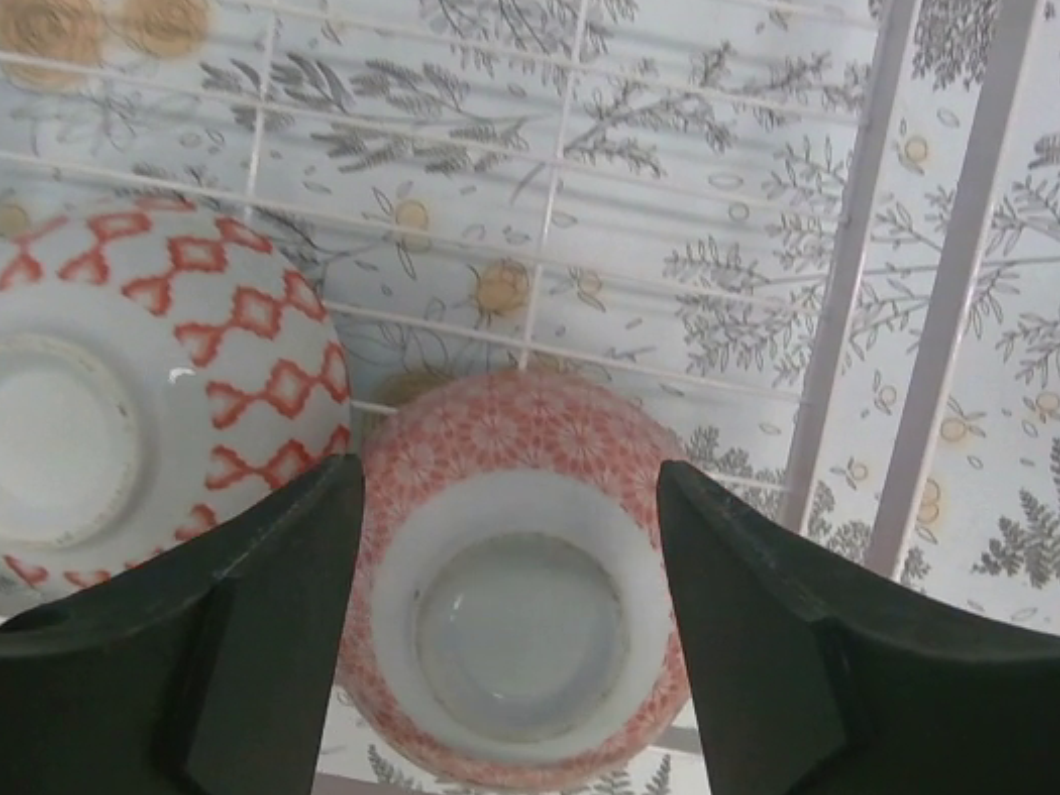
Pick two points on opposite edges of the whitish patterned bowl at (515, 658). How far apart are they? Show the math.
Real size: about 9.6 cm
Edge pixels: (514, 372), (514, 789)
Size in pixels = 789 - 372 = 417 px
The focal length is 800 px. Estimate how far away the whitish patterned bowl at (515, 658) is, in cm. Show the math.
Depth = focal length * real size / size in pixels = 800 * 9.6 / 417 = 18.4 cm
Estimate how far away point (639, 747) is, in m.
0.180
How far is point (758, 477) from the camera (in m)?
0.277
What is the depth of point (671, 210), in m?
0.265
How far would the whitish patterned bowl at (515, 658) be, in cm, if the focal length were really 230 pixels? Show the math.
Depth = focal length * real size / size in pixels = 230 * 9.6 / 417 = 5.3 cm
